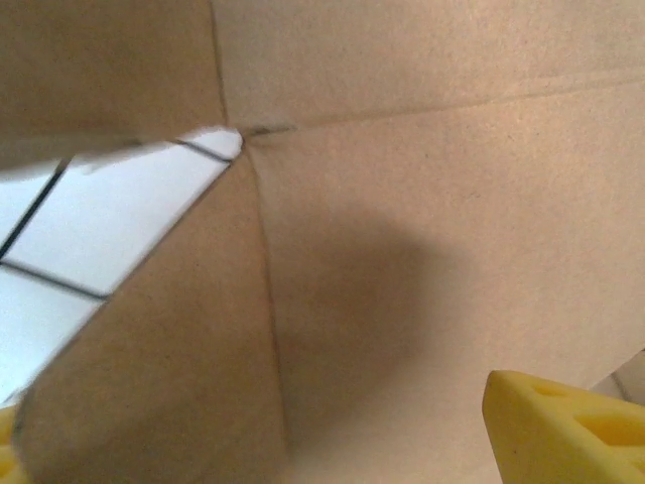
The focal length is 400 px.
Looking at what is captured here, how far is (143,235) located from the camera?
209 mm

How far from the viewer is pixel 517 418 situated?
0.262 ft

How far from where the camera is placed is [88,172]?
210 mm

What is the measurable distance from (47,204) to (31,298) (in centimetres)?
4.8

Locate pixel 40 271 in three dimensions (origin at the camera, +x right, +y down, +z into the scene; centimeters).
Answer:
(-13.2, 1.3, 18.7)

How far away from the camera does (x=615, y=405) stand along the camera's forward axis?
7.2 centimetres

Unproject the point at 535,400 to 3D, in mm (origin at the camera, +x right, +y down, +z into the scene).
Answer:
(41, 30, 75)

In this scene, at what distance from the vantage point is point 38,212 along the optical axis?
0.639 feet

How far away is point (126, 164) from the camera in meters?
0.22

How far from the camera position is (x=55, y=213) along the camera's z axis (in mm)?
197

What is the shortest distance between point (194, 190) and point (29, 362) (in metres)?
0.11

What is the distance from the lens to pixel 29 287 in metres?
0.18

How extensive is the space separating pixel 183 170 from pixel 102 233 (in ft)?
0.18

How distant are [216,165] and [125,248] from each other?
7.1cm

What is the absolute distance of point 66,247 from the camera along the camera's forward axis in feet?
0.64

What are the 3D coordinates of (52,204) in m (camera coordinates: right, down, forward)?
(-0.134, -0.020, 0.198)
